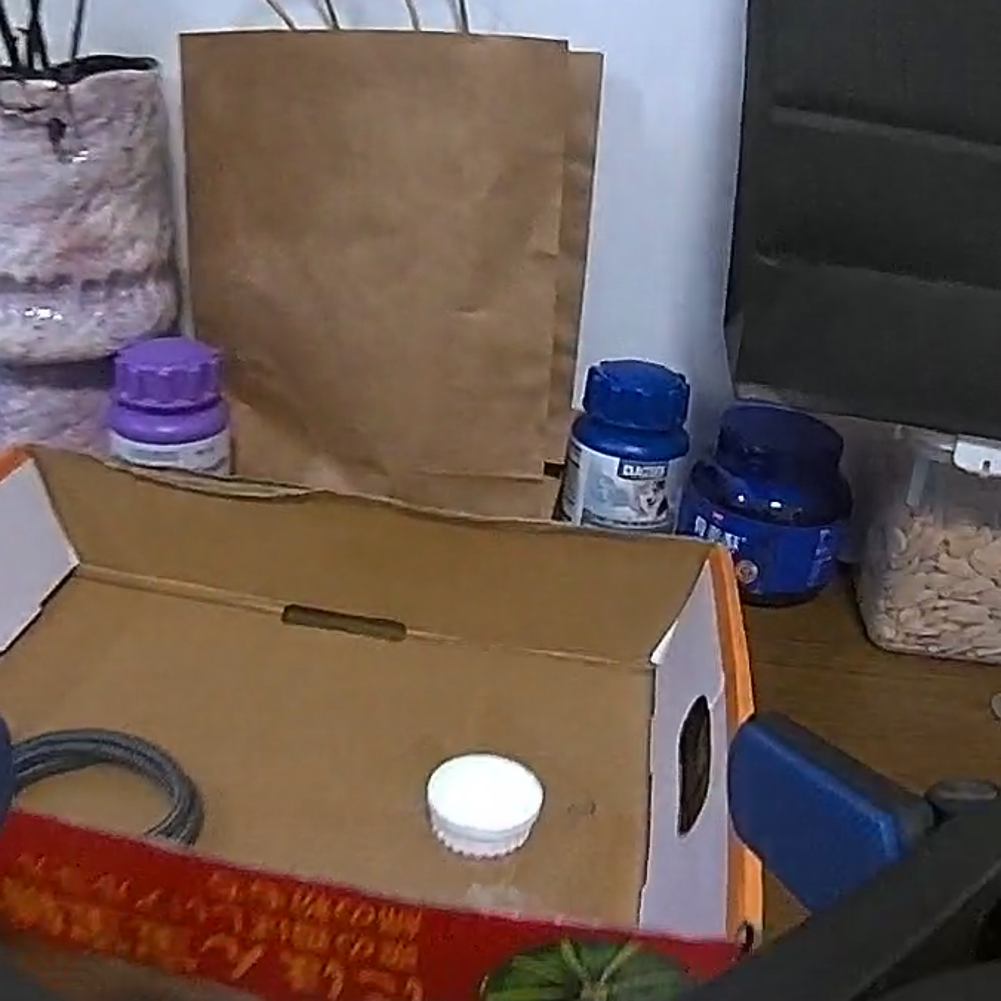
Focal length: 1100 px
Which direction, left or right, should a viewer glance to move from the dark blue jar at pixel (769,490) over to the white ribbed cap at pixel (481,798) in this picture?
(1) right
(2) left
(2) left
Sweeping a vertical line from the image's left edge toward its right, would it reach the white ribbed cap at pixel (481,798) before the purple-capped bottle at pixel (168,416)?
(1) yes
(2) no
(2) no
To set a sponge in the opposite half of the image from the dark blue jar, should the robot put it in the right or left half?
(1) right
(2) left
(2) left
